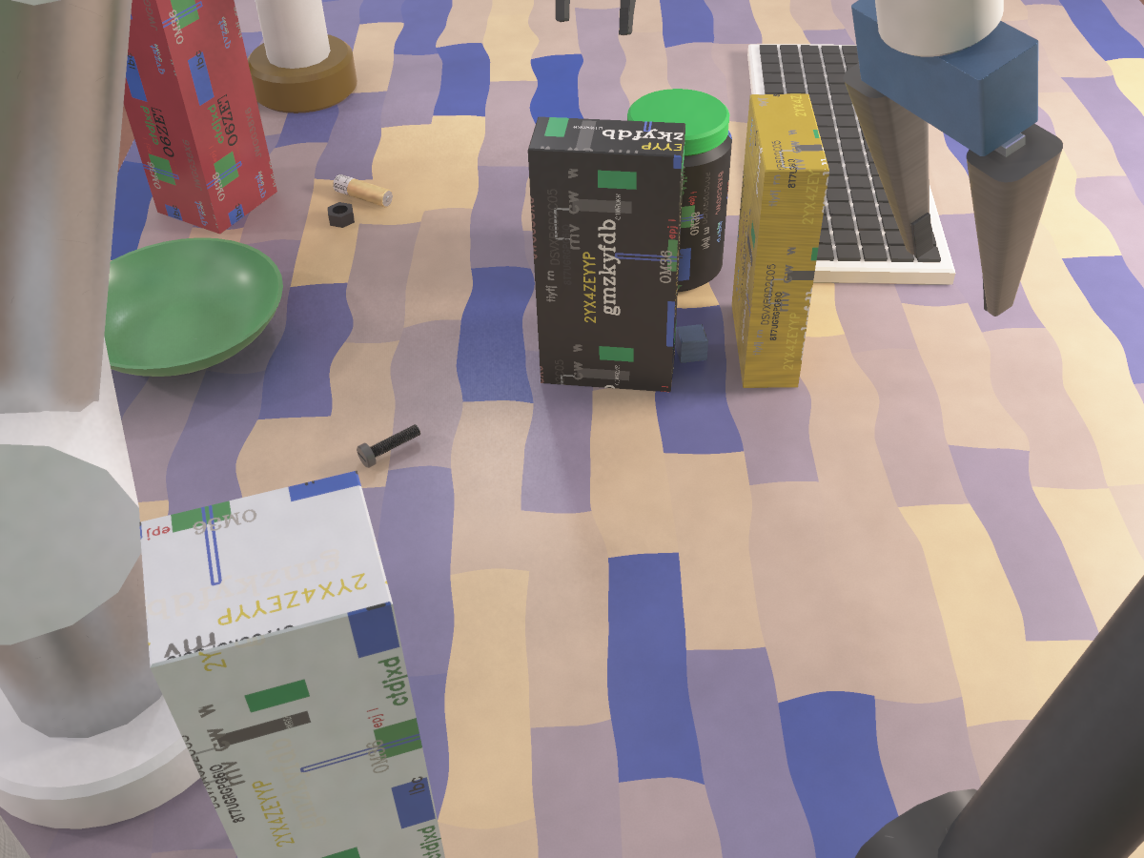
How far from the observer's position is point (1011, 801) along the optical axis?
0.330 metres

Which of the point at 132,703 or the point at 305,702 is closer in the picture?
the point at 305,702

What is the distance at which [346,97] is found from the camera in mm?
1075

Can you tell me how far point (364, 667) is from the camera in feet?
1.321

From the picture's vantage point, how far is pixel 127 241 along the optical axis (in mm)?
917

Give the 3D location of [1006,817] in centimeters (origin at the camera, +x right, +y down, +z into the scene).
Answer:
(12.2, 10.9, 33.2)

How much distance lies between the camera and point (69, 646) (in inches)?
20.23

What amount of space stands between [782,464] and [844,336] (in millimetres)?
137

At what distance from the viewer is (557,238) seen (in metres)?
0.702

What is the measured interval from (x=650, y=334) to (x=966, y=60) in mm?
282

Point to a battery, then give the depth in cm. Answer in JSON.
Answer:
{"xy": [362, 191], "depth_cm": 94.1}

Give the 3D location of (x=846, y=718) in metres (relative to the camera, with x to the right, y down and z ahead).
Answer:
(0.138, 0.146, 0.594)

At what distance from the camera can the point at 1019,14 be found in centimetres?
116.9

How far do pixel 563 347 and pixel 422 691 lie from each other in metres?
0.251

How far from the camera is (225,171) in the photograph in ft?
2.962

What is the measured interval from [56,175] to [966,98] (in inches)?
14.54
